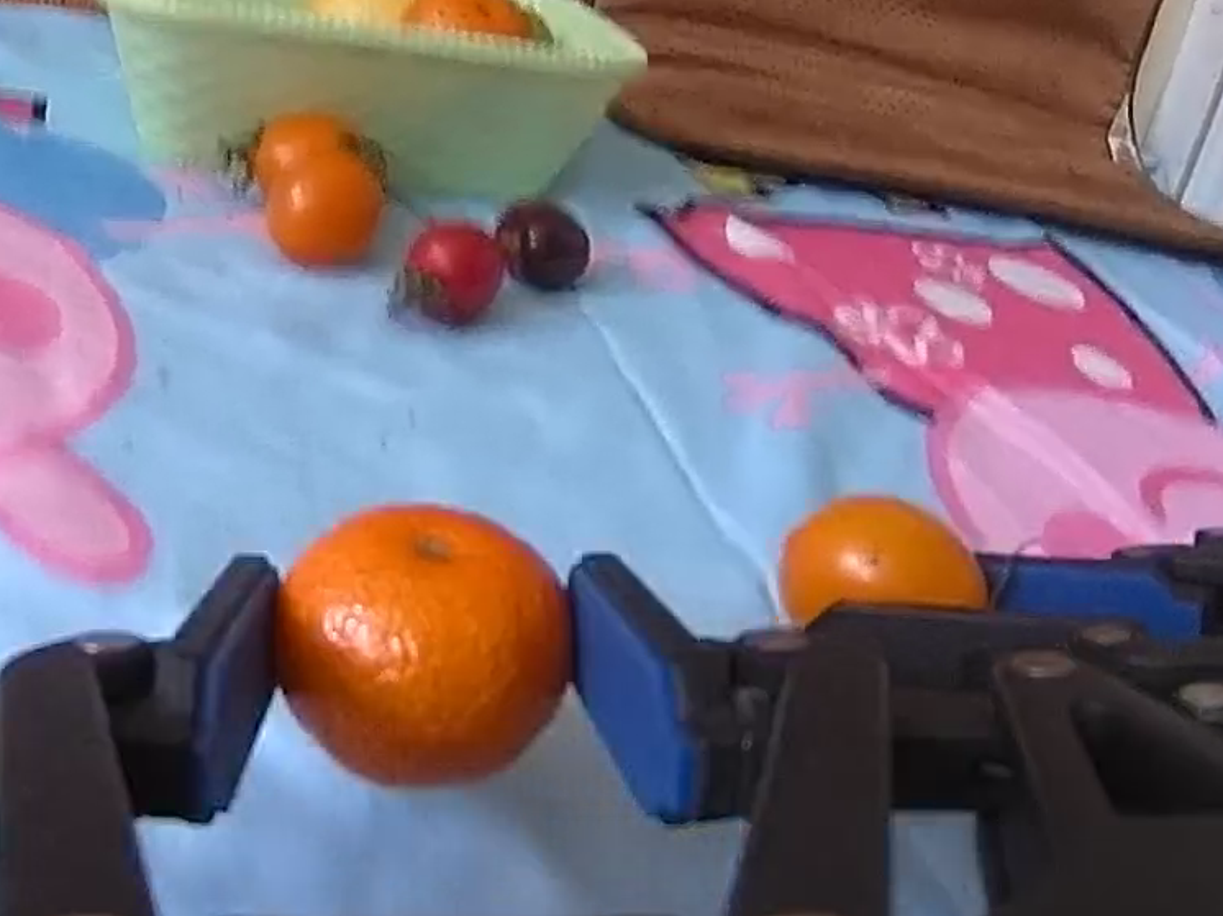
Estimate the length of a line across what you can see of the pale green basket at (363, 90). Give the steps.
Physical span ≈ 15.2 cm
Opposite edges: (115, 31), (621, 87)
Apparent span = √((621 - 115)² + (87 - 31)²) = 509 px
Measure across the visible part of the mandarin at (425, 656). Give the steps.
Physical span ≈ 3.5 cm
Opposite edges: (425, 505), (425, 787)
Apparent span = 787 - 505 = 282 px
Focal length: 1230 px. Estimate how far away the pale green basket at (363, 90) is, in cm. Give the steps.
Distance from the camera = focal length × physical span / apparent span = 1230 × 15.2 / 509 = 36.7 cm
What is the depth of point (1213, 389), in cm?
37.3
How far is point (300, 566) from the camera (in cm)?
14.7
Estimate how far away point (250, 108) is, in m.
0.343
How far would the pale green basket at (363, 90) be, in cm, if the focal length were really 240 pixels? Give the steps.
Distance from the camera = focal length × physical span / apparent span = 240 × 15.2 / 509 = 7.2 cm
